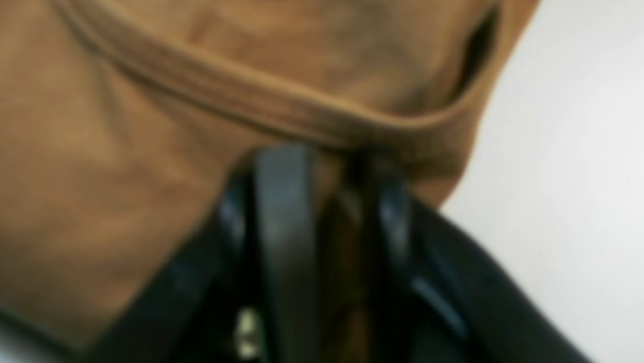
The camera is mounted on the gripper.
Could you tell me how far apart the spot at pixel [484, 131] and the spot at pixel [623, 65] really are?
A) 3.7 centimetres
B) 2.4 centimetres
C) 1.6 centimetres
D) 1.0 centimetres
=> A)
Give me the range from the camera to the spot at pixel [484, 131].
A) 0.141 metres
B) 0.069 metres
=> A)
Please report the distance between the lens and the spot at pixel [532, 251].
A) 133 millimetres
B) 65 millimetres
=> A)
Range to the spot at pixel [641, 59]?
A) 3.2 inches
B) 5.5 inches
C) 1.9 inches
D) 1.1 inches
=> B)
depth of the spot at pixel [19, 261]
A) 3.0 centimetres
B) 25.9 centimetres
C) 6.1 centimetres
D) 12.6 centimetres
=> D)
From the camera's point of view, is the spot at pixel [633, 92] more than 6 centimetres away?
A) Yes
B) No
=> A)
